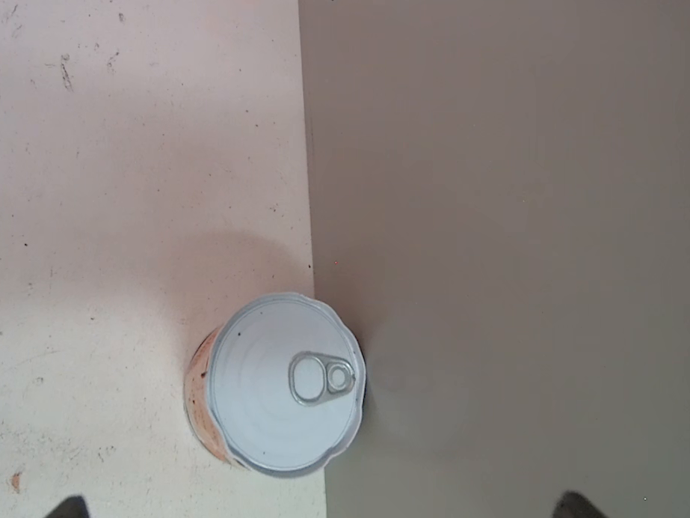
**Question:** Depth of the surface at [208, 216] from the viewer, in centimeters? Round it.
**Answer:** 29 centimeters

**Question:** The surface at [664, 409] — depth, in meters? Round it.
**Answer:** 0.13 meters

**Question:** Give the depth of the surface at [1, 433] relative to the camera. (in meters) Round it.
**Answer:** 0.22 meters

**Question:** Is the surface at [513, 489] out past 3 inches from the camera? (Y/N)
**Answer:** Y

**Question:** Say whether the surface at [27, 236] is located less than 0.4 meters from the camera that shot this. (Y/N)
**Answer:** Y

